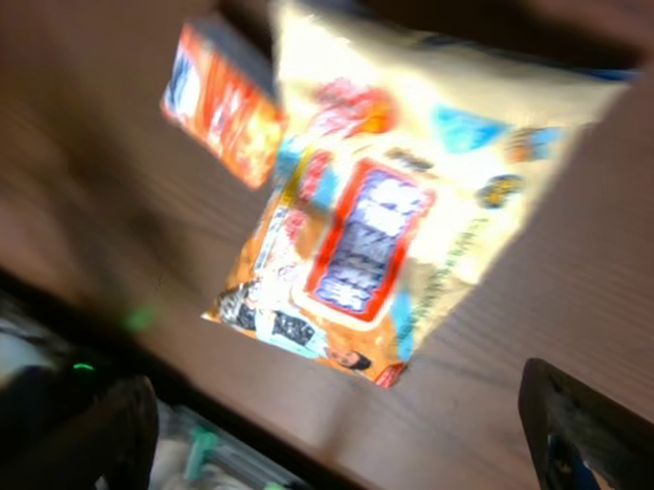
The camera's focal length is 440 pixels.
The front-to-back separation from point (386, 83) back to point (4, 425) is 9.3 cm.
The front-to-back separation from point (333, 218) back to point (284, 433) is 18.7 cm.
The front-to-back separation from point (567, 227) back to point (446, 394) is 8.7 cm.
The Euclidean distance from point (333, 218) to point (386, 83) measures 7.1 cm.
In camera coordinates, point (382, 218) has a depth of 20.6 cm.
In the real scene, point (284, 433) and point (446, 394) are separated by 17.5 cm, point to point.
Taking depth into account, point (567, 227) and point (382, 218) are 8.8 cm apart.
